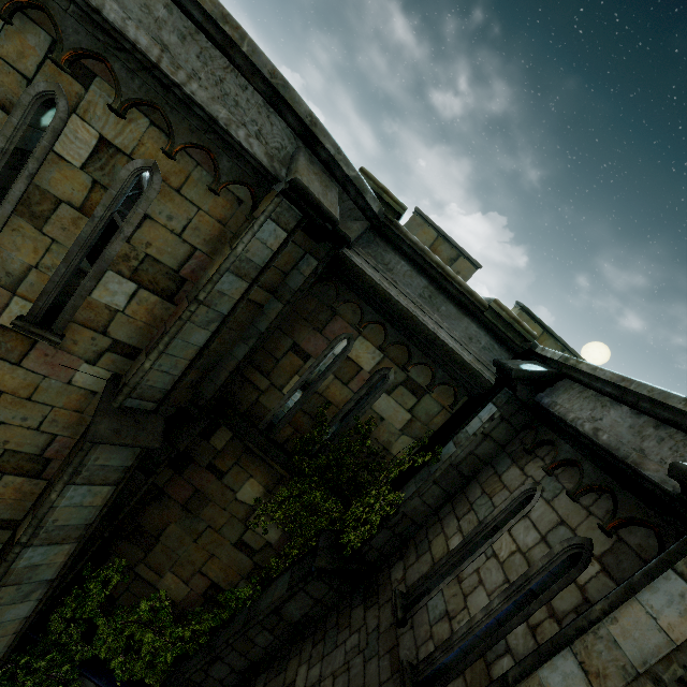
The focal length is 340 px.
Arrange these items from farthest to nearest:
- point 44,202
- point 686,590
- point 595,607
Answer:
point 44,202 > point 595,607 > point 686,590

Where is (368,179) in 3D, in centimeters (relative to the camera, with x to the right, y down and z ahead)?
(39, -255, 535)

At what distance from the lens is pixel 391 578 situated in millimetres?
5434

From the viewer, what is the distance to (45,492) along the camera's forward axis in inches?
207

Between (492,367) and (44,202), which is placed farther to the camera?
(492,367)

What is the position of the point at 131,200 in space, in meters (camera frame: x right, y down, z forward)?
(-3.79, -2.56, 6.14)

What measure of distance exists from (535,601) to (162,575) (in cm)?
688

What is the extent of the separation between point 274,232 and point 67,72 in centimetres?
252

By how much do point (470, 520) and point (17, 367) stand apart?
21.2ft

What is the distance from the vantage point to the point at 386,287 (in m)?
5.76

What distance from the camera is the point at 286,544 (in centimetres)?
686

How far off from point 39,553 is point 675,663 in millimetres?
7458

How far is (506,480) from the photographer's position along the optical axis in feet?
16.0

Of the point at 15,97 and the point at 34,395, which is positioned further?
the point at 34,395

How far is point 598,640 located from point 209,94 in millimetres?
5842

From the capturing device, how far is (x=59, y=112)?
140 inches

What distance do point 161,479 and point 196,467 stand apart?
29.1 inches

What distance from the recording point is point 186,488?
6727 millimetres

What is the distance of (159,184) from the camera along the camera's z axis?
13.3 feet

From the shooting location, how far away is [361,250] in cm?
584

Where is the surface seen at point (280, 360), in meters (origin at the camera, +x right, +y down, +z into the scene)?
(-1.17, 0.31, 6.39)

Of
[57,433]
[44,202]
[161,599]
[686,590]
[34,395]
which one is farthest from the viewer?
[161,599]

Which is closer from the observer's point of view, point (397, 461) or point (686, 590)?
point (686, 590)
